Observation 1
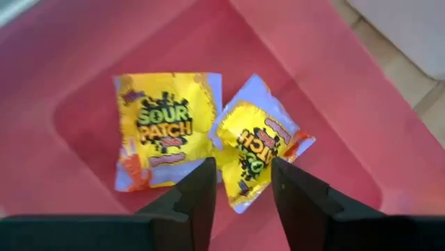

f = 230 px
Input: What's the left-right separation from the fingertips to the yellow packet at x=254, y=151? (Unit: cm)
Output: Right: 1.0 cm.
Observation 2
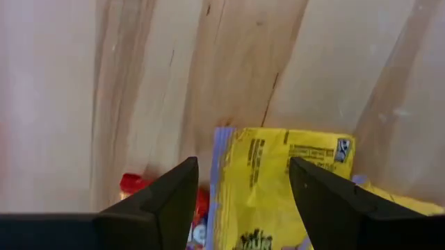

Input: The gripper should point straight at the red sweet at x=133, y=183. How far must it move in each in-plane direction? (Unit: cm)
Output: Left: 5.9 cm and down: 1.4 cm.
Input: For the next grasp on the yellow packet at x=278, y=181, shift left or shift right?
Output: Right.
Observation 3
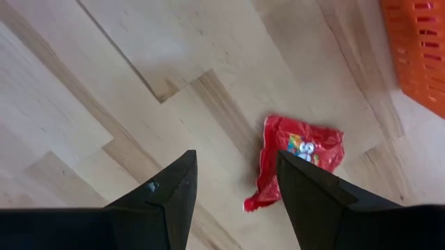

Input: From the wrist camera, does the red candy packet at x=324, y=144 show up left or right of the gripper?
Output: Right.
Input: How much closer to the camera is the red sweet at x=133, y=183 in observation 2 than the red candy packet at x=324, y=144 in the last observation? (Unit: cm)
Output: 5.0 cm.
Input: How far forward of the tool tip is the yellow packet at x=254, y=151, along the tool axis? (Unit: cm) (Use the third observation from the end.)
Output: 4.3 cm.
